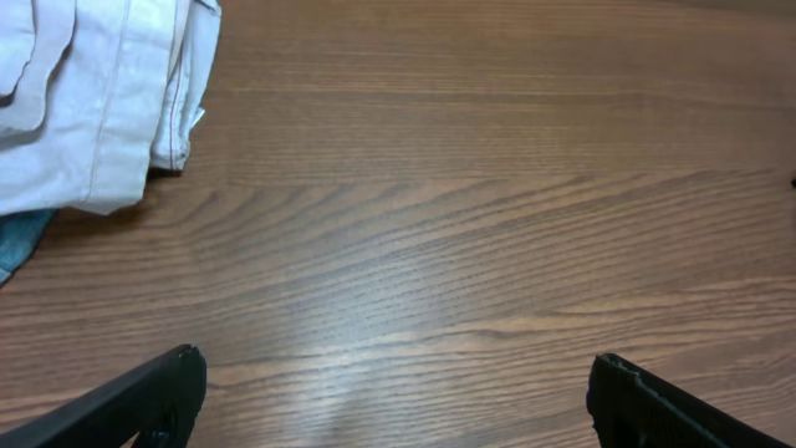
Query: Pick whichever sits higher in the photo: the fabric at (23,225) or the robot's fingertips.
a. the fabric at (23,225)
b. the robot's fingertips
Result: a
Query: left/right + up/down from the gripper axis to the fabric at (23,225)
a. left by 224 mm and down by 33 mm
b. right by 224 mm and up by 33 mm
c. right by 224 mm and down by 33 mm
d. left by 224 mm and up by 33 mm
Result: a
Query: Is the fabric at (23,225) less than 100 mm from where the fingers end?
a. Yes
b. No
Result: b
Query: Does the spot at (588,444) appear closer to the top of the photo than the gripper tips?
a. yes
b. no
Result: b
